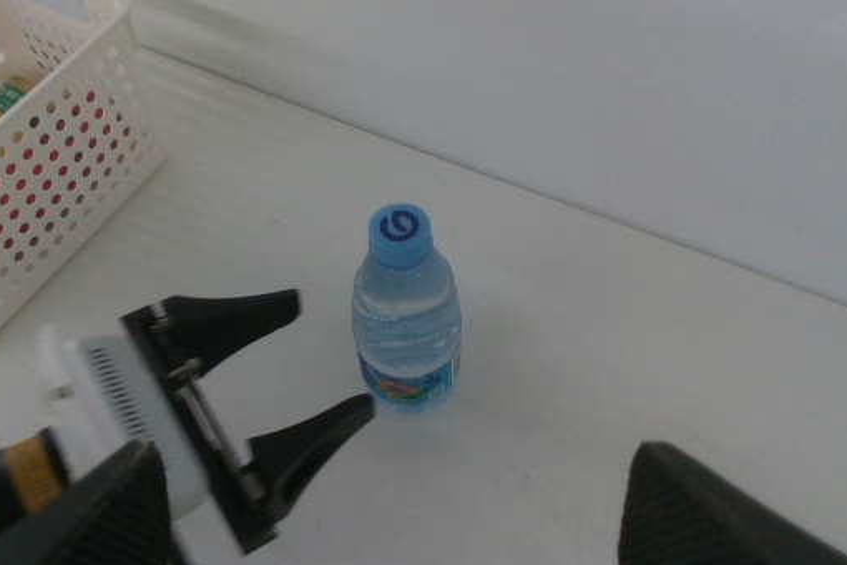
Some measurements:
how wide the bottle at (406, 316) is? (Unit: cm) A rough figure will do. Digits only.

6

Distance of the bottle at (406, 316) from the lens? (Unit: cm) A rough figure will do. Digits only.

40

